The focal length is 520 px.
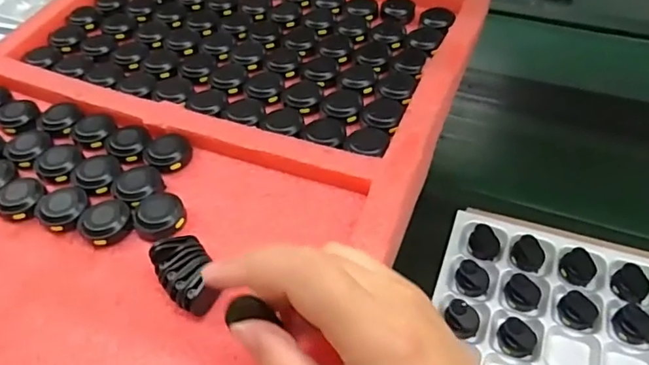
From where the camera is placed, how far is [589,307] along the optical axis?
1.487ft

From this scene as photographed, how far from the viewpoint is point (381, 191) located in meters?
0.31

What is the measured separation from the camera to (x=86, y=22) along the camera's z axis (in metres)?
0.46

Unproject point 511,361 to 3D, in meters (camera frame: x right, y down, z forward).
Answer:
(0.156, 0.149, 0.436)

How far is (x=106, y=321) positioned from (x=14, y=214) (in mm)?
103

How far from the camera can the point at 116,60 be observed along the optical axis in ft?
1.39

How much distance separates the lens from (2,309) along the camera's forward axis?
0.29m

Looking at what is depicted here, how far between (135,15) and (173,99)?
0.426 ft

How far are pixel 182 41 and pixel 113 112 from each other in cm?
9.7

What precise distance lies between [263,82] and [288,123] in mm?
51

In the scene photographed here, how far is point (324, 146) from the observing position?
334mm

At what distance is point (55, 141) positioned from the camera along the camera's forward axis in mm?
367

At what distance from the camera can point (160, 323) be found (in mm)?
280

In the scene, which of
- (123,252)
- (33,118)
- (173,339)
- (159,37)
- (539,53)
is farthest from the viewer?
(539,53)

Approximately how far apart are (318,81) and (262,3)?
126 mm

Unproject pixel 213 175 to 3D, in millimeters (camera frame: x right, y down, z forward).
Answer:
(-74, -5, 350)

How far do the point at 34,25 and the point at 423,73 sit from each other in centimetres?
33.2

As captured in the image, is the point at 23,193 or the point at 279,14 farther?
the point at 279,14

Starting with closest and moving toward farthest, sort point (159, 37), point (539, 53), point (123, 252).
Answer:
point (123, 252) < point (159, 37) < point (539, 53)

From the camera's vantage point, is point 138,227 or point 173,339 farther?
point 138,227

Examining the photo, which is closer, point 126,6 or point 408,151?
point 408,151

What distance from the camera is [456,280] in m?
0.49

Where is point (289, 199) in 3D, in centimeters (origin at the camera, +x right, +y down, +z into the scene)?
(-2.2, 1.1, 33.2)
